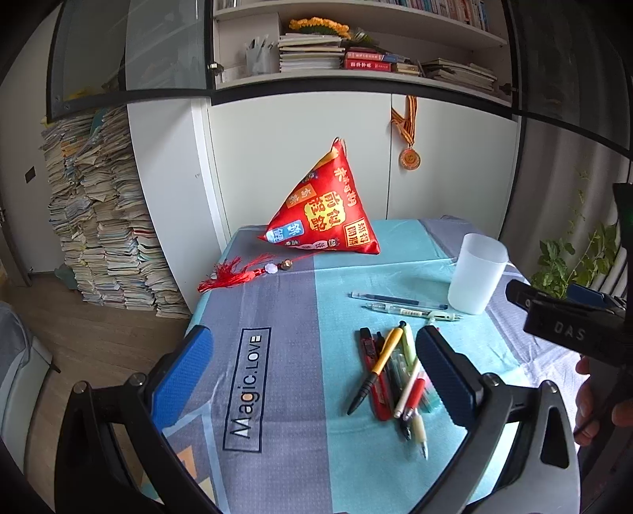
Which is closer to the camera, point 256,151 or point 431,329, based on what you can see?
point 431,329

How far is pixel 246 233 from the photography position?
0.514 metres

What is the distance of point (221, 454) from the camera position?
0.529 feet

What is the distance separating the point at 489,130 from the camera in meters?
0.582

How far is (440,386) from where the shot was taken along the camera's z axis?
3.13 inches

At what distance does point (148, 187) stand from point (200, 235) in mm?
238

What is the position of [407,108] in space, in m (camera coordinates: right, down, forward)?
(0.258, -0.428, 0.566)

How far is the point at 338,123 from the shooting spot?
0.594 meters

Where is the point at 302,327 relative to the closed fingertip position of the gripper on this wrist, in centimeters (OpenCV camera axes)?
(-2.0, 5.4, 17.2)

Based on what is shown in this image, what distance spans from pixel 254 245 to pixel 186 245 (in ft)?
1.308

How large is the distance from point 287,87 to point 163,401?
27.97 inches

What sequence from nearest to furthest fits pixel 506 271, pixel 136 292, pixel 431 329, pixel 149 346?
1. pixel 431 329
2. pixel 506 271
3. pixel 149 346
4. pixel 136 292

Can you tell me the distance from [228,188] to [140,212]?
1.289ft

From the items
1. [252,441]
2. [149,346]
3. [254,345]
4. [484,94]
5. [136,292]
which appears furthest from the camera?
[136,292]

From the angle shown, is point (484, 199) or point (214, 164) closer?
point (214, 164)

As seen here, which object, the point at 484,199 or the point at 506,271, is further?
the point at 484,199

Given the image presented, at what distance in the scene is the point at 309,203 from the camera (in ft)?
1.216

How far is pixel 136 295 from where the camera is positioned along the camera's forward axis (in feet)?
3.130

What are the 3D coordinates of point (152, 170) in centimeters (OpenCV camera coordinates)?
(-49.2, -26.2, 56.8)

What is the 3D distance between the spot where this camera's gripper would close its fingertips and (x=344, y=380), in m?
0.147

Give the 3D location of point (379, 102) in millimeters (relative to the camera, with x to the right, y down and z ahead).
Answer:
(173, -433, 560)

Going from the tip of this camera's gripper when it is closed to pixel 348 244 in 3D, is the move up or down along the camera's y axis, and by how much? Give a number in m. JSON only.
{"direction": "up", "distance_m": 0.058}

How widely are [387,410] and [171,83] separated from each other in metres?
0.663

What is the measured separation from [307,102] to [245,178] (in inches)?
11.31

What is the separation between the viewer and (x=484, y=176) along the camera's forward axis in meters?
0.679

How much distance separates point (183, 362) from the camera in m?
0.078

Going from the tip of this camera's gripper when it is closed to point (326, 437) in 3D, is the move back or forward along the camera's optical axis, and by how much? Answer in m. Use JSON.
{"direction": "forward", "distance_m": 0.053}
